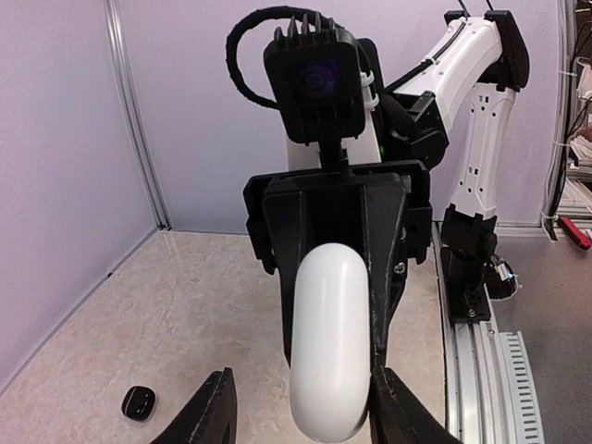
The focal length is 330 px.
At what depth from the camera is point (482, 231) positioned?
0.426 metres

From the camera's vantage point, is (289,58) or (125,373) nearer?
(289,58)

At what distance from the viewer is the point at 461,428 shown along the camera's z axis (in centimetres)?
30.2

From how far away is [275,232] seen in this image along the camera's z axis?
0.141m

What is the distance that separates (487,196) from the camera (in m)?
0.409

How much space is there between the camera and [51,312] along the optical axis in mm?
546

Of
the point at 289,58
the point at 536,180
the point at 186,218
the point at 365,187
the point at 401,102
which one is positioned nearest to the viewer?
the point at 289,58

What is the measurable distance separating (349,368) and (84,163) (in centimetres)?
77.3

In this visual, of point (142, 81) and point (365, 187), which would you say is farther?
point (142, 81)

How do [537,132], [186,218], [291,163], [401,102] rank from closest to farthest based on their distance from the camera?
[291,163] < [401,102] < [537,132] < [186,218]

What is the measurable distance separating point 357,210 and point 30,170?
0.667 meters

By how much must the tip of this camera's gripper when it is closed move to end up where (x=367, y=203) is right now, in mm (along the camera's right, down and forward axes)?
(30, -59, 46)

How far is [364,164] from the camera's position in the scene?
17.1cm

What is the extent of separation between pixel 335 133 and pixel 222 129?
66.1 centimetres

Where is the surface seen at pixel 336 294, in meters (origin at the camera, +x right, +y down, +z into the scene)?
(0.012, 0.022, 0.098)

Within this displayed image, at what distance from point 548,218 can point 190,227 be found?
951 millimetres

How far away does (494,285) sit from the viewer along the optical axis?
19.76 inches

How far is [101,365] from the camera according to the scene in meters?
0.447

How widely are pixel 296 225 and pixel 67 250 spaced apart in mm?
686

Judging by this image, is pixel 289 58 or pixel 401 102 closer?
pixel 289 58

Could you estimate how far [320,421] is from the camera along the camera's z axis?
8.0 centimetres

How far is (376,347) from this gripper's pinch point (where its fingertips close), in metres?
0.029

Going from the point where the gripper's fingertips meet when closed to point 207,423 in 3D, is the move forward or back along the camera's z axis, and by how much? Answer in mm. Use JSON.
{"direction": "back", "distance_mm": 28}

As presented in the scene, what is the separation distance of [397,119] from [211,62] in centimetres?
58.1

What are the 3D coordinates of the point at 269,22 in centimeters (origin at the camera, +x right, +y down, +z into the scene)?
(-5.7, -41.5, 59.1)

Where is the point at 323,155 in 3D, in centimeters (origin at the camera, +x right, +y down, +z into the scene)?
(1.3, -3.4, 16.4)

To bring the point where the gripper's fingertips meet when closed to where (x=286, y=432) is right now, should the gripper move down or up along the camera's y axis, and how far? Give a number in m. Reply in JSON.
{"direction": "down", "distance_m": 0.204}
